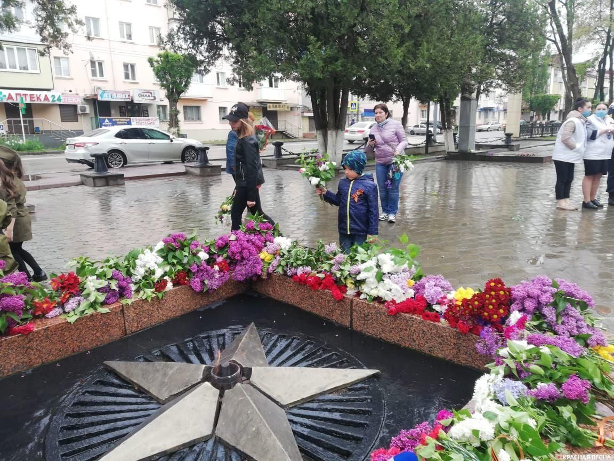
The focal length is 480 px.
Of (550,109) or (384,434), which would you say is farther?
(550,109)

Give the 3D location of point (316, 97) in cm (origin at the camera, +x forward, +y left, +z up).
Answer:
(1582, -31, 440)

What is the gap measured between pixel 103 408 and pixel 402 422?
1.77 meters

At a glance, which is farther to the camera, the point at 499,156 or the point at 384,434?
the point at 499,156

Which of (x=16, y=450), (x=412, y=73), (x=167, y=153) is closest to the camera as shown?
(x=16, y=450)

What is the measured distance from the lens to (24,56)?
1272 inches

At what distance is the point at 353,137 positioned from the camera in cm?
3148

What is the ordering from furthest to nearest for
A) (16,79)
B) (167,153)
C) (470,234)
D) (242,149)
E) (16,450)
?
(16,79), (167,153), (470,234), (242,149), (16,450)

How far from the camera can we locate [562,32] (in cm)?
2091

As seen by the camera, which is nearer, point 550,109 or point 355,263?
point 355,263

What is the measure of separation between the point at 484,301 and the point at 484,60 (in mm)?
19763

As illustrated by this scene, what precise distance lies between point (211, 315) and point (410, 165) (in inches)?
167

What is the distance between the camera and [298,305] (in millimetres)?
4258

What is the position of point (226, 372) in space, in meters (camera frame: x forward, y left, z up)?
(2.96, 0.50, -0.88)

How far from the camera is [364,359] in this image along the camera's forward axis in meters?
3.36

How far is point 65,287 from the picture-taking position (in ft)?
11.8

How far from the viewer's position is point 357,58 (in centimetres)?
1295

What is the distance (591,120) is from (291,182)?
24.4 ft

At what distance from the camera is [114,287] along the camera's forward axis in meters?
3.70

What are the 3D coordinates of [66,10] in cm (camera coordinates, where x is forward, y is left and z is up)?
(1634, 825, 755)

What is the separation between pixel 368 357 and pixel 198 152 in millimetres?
15034

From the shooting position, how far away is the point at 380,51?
12.9 metres

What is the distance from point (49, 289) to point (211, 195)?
7395 mm
